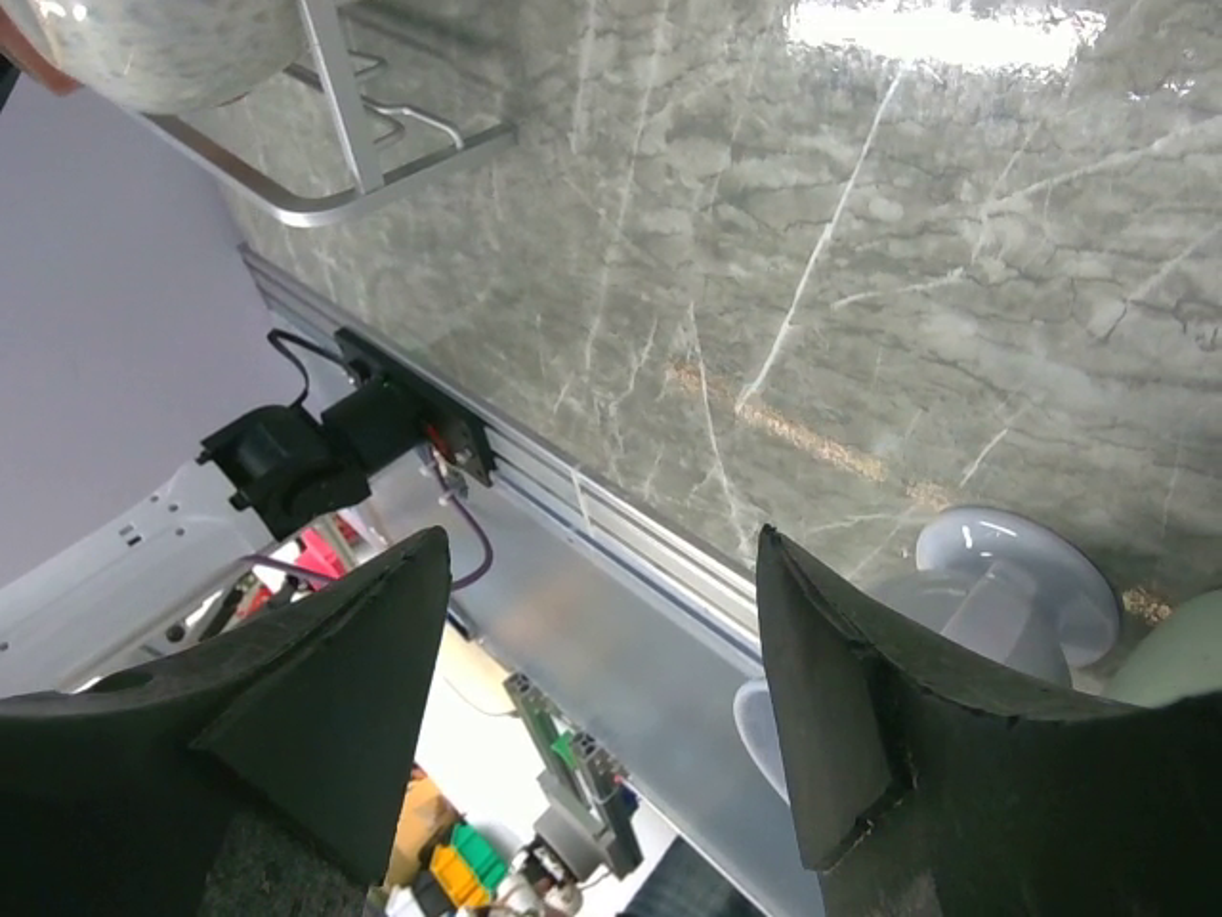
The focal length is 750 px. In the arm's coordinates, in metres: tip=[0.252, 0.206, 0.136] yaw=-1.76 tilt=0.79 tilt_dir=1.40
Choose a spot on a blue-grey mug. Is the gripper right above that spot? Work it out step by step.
Blue-grey mug: pixel (1003, 593)
Going straight down, the gripper lands at: (934, 271)
Error right in the picture ≈ 0.062 m
Error up in the picture ≈ -0.031 m
Picture right, in the arm's axes = (cos(yaw), sin(yaw)) = (cos(-1.76), sin(-1.76)) = (-0.188, -0.982)
Picture up, in the arm's axes = (-sin(yaw), cos(yaw)) = (0.982, -0.188)
Move = error right × picture right + error up × picture up = 0.062 × (-0.188, -0.982) + (-0.031) × (0.982, -0.188) = (-0.042, -0.055) m
Target = tip + move = (0.252, 0.206) + (-0.042, -0.055) = (0.210, 0.151) m
Distance to move = √((-0.042)² + (-0.055)²) = 0.069 m
Lined up (within 0.02 m)? 0.069 ≥ 0.02, so no
